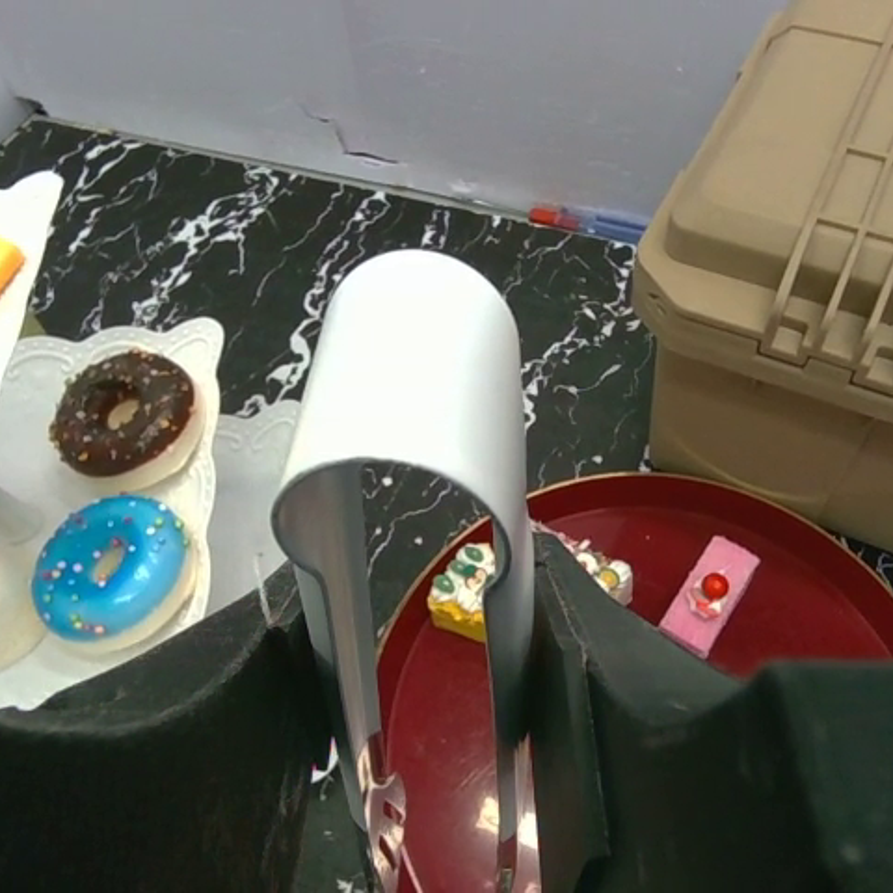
In the picture, if the chocolate donut at [110, 445] slid a little to the right, would the sideways gap between the chocolate donut at [110, 445] and the pink pastry widen? no
Would a left-to-right scan of this photo reach the pink pastry before the blue donut at [127, 525]? no
Suppose the wrist-camera picture is spun 180 degrees. Of the chocolate donut at [110, 445] or the pink pastry, which ends up closer to the image's bottom? the chocolate donut
